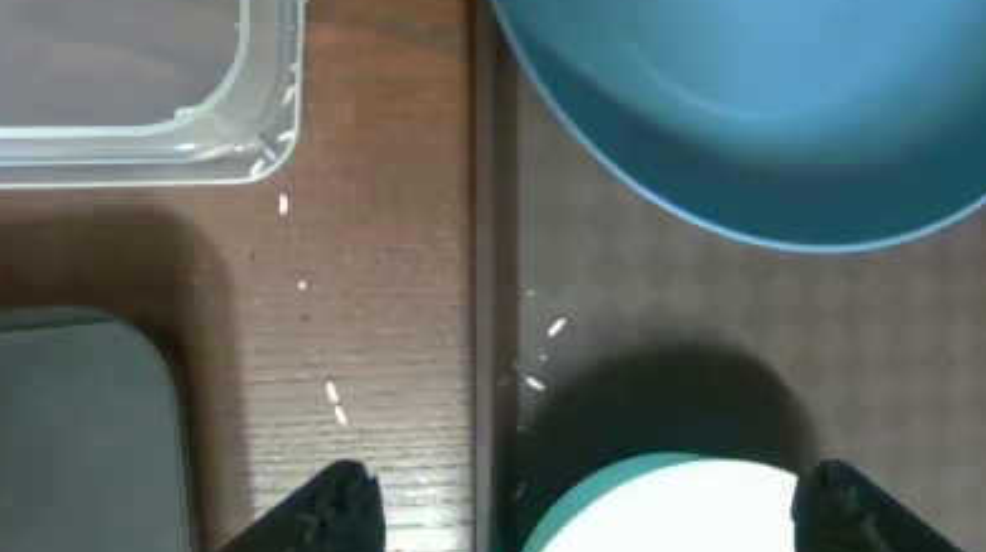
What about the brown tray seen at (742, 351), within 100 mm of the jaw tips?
Nope.

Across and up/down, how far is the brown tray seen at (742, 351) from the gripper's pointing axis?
Right: 54 mm, then down: 91 mm.

